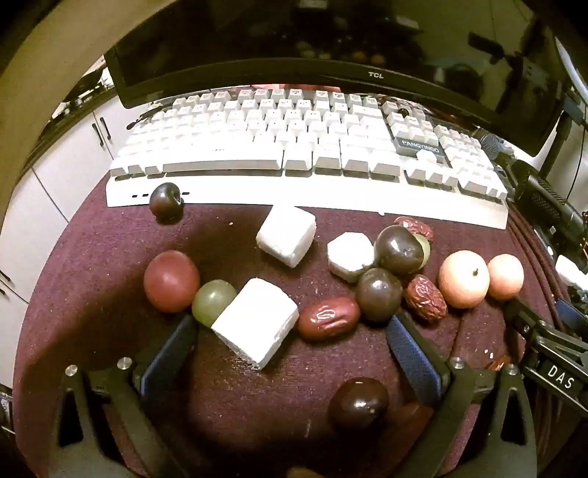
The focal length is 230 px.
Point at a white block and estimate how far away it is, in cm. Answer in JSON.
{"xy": [258, 319], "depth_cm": 8.4}
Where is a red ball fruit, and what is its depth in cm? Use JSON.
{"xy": [172, 278], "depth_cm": 9.6}
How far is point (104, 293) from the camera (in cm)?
11.5
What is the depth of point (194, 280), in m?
0.104
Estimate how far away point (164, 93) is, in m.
0.218
